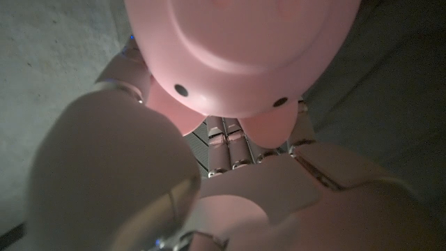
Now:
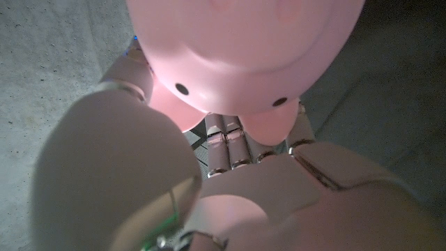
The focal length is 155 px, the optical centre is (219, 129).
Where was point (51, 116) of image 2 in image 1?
[66, 62]
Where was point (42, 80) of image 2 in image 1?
[54, 22]
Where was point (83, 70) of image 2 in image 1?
[95, 15]
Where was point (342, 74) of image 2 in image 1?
[386, 31]
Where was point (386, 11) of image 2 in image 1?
out of view
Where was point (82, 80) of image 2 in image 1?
[94, 27]
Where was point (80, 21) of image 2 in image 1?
out of view
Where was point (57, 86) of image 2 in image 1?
[69, 31]
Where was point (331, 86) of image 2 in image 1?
[368, 47]
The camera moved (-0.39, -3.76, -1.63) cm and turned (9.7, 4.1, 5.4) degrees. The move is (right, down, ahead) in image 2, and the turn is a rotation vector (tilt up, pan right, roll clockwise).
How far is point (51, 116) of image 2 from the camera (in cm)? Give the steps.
In image 1: (66, 62)
Lens distortion: small, but non-square pixels can throw off triangulation
Depth by eye ≈ 71.4 cm
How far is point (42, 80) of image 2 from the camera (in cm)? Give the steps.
In image 1: (54, 22)
Lens distortion: small, but non-square pixels can throw off triangulation
Depth by eye ≈ 64.7 cm
